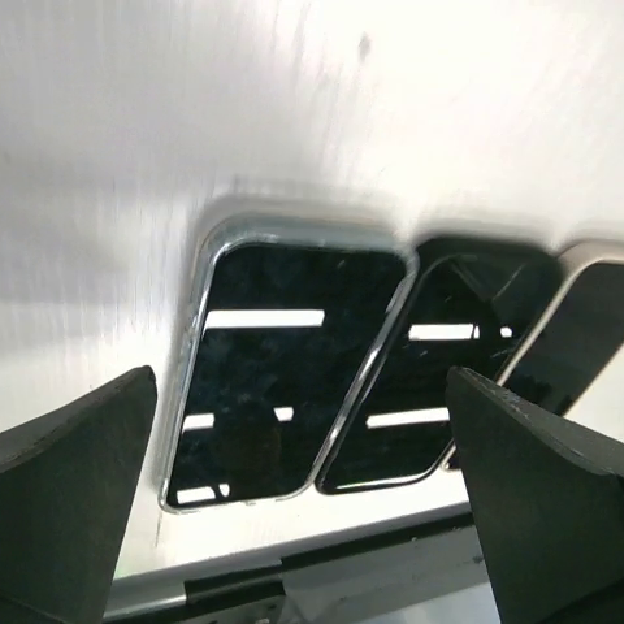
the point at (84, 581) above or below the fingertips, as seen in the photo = below
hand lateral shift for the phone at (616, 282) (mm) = right by 142
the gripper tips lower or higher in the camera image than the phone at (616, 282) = lower
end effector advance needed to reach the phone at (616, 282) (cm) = 8
